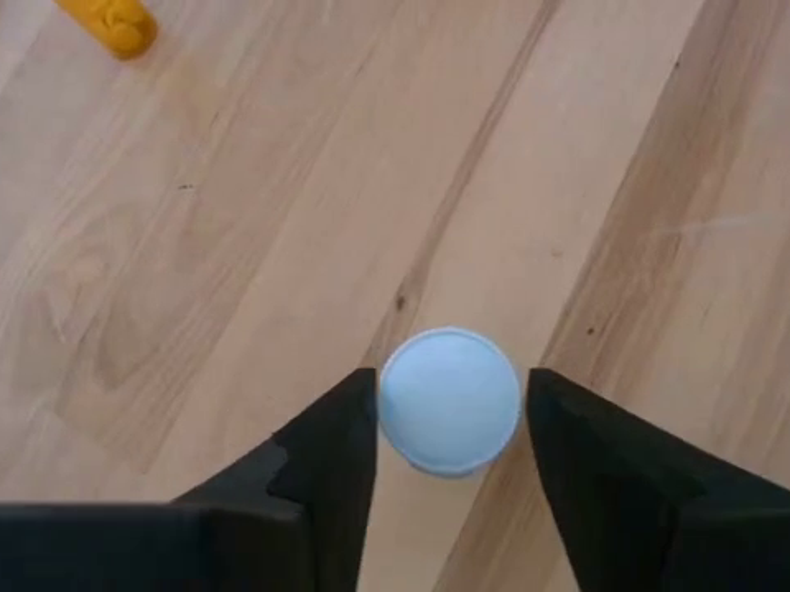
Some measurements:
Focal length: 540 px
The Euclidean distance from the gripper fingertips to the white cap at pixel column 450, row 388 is 0.4 in.
